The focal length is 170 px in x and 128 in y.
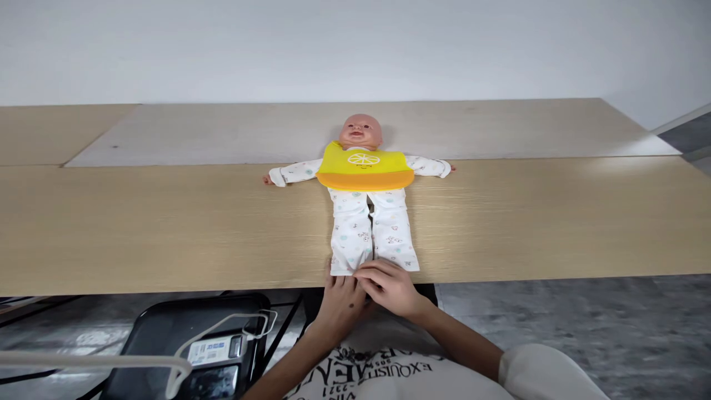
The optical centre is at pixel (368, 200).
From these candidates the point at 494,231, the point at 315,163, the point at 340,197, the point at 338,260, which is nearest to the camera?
the point at 338,260

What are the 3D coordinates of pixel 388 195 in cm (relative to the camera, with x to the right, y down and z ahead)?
(4.1, -1.4, 35.6)

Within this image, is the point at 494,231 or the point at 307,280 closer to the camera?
the point at 307,280

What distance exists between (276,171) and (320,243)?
260 millimetres

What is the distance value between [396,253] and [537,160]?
570 mm

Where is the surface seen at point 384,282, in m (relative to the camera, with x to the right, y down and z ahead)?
(0.023, 0.158, 0.254)

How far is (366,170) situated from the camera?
1.233 ft

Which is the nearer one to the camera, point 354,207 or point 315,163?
point 354,207

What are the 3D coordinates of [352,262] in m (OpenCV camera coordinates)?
(-0.030, 0.146, 0.313)

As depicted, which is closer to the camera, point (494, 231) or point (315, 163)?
point (494, 231)

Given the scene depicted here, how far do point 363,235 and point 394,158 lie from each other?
0.805 ft

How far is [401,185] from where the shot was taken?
0.377 metres

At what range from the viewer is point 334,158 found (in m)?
0.420

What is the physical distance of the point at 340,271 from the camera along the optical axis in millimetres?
309

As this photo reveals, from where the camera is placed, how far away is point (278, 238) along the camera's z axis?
386mm

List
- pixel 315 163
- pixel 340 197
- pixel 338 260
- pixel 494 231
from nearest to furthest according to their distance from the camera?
1. pixel 338 260
2. pixel 340 197
3. pixel 494 231
4. pixel 315 163

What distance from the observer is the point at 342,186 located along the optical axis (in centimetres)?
35.9

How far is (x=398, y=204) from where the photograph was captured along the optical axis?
35.7 centimetres

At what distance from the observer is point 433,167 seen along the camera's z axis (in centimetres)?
44.7

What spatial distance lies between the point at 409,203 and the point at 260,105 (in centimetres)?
78.7

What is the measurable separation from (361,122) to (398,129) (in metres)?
0.202

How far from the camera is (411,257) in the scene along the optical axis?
1.122 ft

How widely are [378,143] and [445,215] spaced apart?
29.3 centimetres
